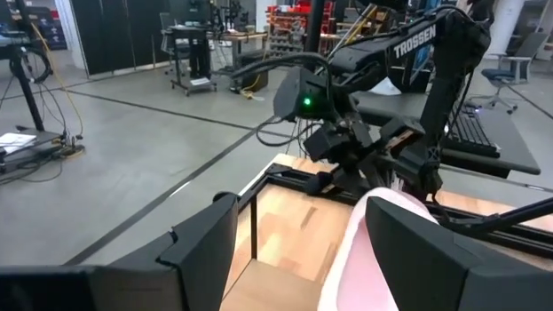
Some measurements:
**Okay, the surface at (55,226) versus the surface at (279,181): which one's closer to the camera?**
That would be the surface at (279,181).

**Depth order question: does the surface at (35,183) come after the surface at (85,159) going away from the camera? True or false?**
False.

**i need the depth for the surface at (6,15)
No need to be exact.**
I'd say 8 feet.

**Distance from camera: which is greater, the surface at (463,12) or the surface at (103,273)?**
My answer is the surface at (463,12).

